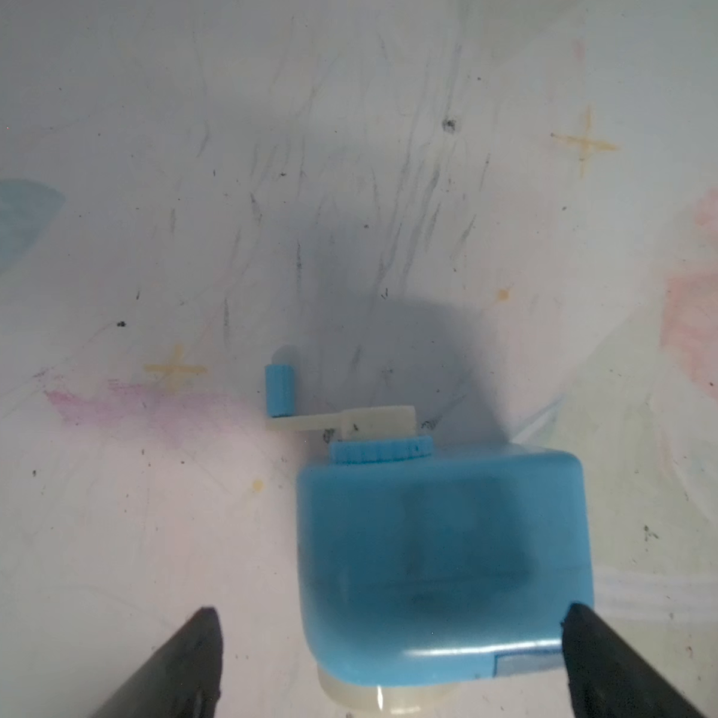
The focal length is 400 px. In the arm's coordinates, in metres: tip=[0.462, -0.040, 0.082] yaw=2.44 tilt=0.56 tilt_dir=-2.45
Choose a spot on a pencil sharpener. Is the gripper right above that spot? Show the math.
Pencil sharpener: pixel (442, 535)
Where the gripper would land: (386, 587)
Error right in the picture ≈ 0.016 m
Error up in the picture ≈ 0.011 m
Picture right, in the arm's axes = (cos(yaw), sin(yaw)) = (cos(2.44), sin(2.44)) = (-0.764, 0.645)
Picture up, in the arm's axes = (-sin(yaw), cos(yaw)) = (-0.645, -0.764)
Move = error right × picture right + error up × picture up = 0.016 × (-0.764, 0.645) + 0.011 × (-0.645, -0.764) = (-0.019, 0.002) m
Target = tip + move = (0.462, -0.040) + (-0.019, 0.002) = (0.443, -0.038) m
Length of the move = √((-0.019)² + 0.002²) = 0.019 m
Lined up (within 0.02 m)? 0.019 < 0.02, so yes
